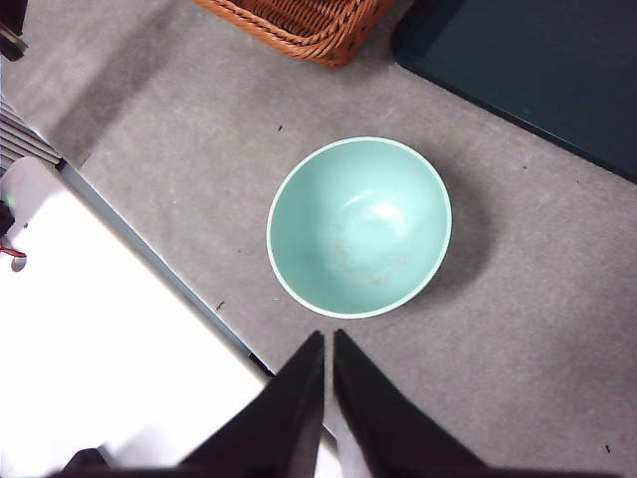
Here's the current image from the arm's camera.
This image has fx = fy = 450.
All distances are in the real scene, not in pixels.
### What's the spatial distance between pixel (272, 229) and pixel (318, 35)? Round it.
Approximately 14 cm.

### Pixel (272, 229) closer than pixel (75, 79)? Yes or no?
Yes.

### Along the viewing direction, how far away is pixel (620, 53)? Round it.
Approximately 31 cm.

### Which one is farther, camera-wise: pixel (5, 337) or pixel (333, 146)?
Pixel (5, 337).

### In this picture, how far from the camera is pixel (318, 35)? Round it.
Approximately 32 cm.

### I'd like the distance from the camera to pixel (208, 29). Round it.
Approximately 45 cm.

